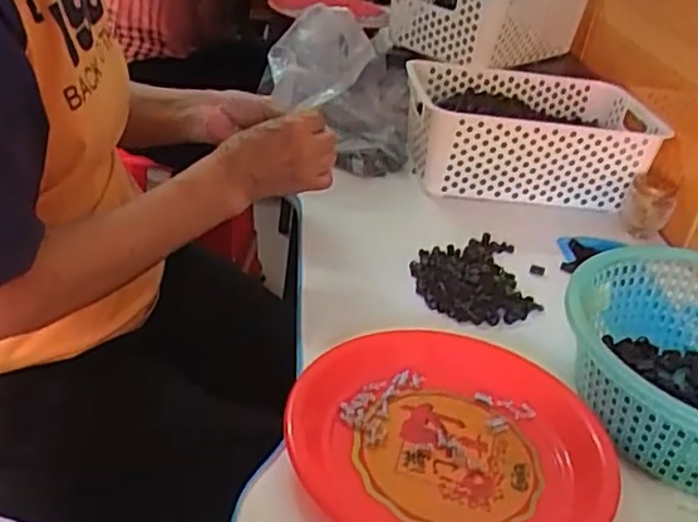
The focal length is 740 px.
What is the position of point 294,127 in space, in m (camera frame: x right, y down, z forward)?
(-0.047, -0.115, 0.633)

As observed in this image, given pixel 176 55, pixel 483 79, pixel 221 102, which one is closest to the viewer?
pixel 221 102

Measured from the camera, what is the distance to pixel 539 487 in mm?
518

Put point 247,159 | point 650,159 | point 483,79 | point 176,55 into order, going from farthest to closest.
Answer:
1. point 176,55
2. point 483,79
3. point 650,159
4. point 247,159

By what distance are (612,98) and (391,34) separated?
302 millimetres

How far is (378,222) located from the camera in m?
0.85

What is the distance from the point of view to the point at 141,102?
0.77 metres

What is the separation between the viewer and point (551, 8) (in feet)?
3.17

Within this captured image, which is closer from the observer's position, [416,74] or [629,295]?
[629,295]

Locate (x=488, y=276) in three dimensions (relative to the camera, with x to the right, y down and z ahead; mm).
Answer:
(136, 15, 716)

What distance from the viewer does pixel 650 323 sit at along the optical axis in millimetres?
658

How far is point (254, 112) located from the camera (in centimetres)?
73.3

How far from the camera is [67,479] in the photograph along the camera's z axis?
0.62 m

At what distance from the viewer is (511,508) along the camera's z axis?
1.620ft

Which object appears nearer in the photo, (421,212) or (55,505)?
(55,505)

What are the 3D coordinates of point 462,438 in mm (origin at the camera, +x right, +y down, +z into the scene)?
(83, 130, 542)

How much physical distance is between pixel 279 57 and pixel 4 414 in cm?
49.1

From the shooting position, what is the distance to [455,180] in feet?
2.79

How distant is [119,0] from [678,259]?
1002 millimetres

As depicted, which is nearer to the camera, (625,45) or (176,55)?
(625,45)

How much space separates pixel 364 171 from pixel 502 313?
0.29 meters

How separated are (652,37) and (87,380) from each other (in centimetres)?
79.3

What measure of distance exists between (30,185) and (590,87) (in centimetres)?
71.9
